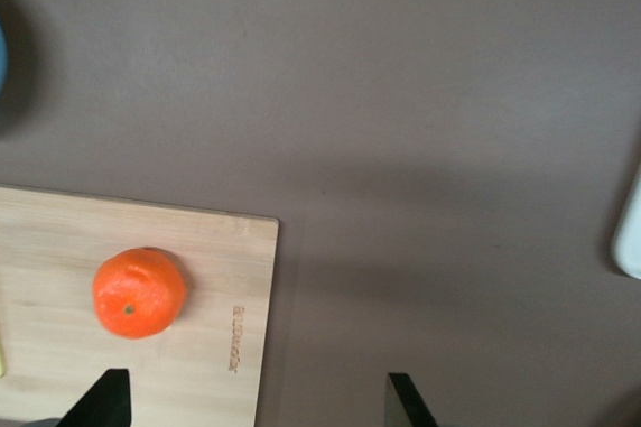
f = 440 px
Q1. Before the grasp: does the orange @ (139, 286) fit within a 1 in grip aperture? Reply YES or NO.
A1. NO

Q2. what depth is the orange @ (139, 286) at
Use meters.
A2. ~0.343 m

